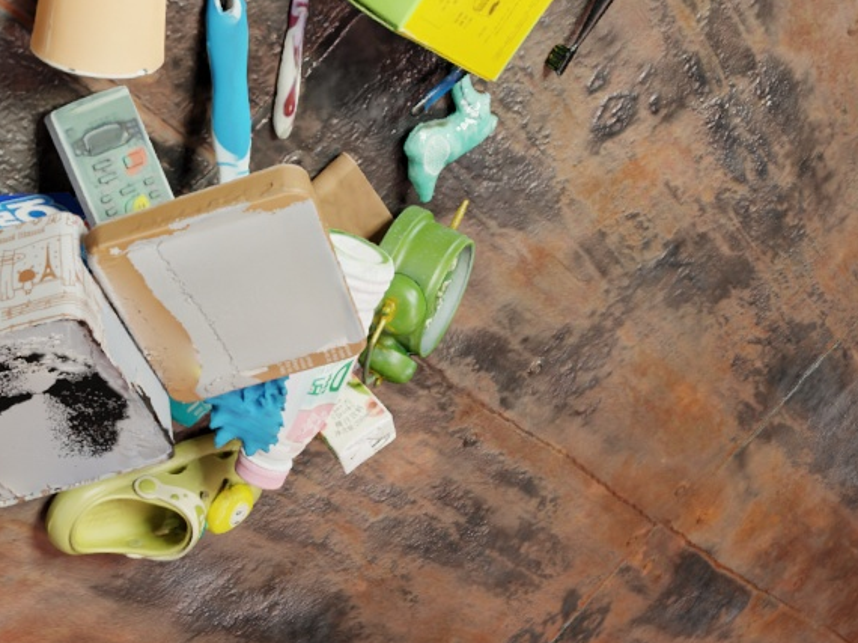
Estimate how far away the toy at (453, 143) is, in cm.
106.7
